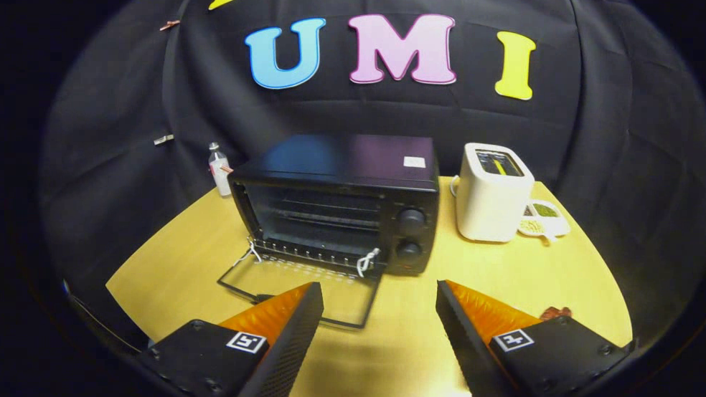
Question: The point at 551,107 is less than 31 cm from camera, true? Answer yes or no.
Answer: No.

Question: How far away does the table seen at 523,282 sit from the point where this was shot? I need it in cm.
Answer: 30.1 cm.

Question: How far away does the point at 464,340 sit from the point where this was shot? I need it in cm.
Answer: 7.8 cm.

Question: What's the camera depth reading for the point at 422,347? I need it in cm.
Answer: 25.1 cm.

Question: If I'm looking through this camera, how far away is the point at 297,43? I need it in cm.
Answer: 65.1 cm.

